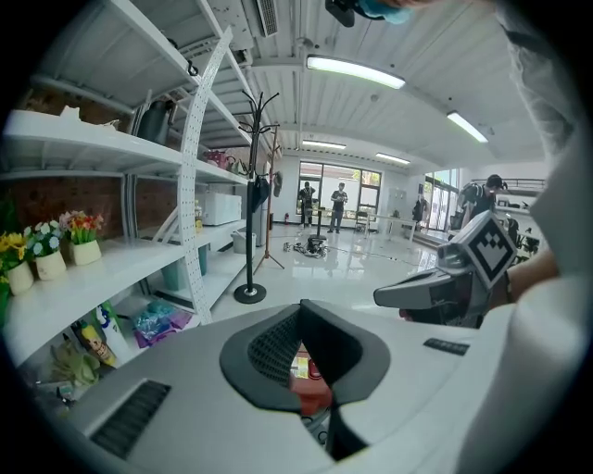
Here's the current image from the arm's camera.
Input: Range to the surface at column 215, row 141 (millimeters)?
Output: 1151
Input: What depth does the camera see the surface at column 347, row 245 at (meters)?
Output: 3.107
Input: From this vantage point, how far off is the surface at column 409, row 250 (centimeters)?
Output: 308.9
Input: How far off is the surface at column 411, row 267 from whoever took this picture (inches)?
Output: 79.5
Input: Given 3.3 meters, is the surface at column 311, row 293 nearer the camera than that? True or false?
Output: true
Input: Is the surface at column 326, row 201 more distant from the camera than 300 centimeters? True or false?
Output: true
